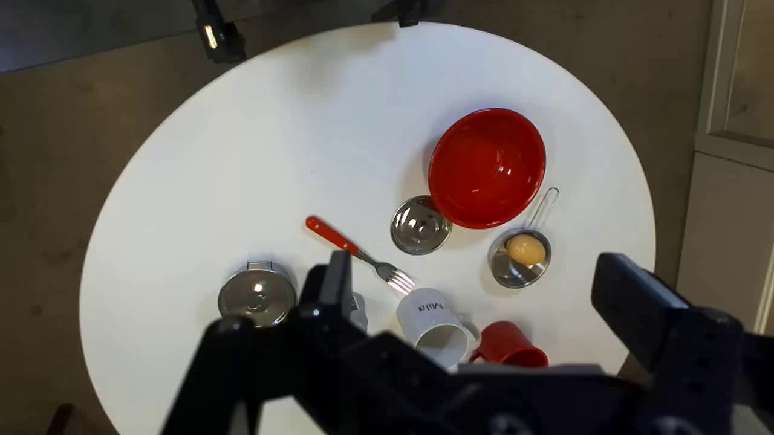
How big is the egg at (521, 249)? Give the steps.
Actual size ≈ 5.6 cm
Edges: (507, 249), (545, 249)
Size in the image = 545 - 507 = 38 px
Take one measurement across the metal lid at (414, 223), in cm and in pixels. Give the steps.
Actual size ≈ 8.6 cm
Edges: (400, 206), (436, 249)
Size in the image = √((436 - 400)² + (249 - 206)²) = 56 px
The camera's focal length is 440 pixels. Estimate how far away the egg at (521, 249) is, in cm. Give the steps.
Distance = focal length × actual size / size in the image = 440 × 5.6 / 38 = 64.8 cm
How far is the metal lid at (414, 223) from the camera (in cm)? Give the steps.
Distance = focal length × actual size / size in the image = 440 × 8.6 / 56 = 67.6 cm
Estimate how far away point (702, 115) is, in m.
1.650
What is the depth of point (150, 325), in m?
0.622
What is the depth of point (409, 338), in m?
0.650
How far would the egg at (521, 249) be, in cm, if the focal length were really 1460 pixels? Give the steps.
Distance = focal length × actual size / size in the image = 1460 × 5.6 / 38 = 215.2 cm
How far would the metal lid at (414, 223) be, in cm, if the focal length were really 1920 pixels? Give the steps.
Distance = focal length × actual size / size in the image = 1920 × 8.6 / 56 = 294.9 cm
